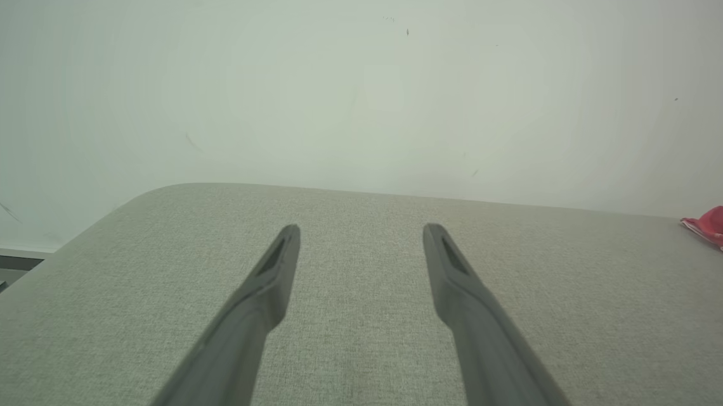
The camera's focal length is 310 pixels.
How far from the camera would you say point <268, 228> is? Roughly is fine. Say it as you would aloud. Thirty-six centimetres
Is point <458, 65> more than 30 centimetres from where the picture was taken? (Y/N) Y
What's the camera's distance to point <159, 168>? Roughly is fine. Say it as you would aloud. Sixty-four centimetres
